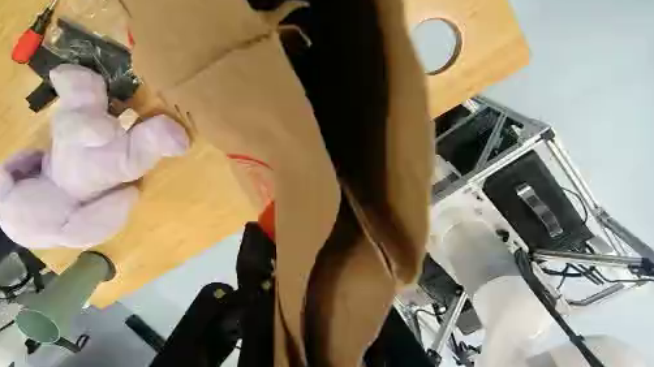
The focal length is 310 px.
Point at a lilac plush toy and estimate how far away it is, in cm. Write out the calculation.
Location: (82, 162)
Edges: (36, 249), (115, 117)
Span in pixels = sqrt((115 - 36)^2 + (249 - 117)^2) = 154 px
Physical span: about 23.4 cm
Depth = focal length * physical span / span in pixels = 310 * 23.4 / 154 = 47.1 cm
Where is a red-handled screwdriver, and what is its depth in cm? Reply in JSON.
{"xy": [28, 43], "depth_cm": 50.0}
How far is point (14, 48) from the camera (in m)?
0.50
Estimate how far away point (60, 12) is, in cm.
49.6
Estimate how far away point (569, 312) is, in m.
0.82
